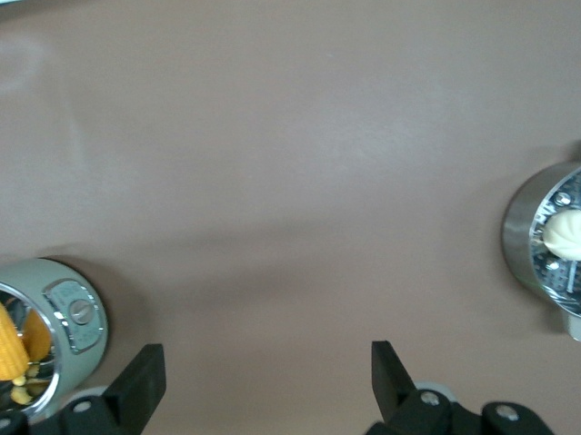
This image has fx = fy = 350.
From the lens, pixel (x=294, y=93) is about 22.4 inches away.
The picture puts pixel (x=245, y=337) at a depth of 24.6 inches.
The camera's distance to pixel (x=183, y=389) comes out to 25.4 inches.
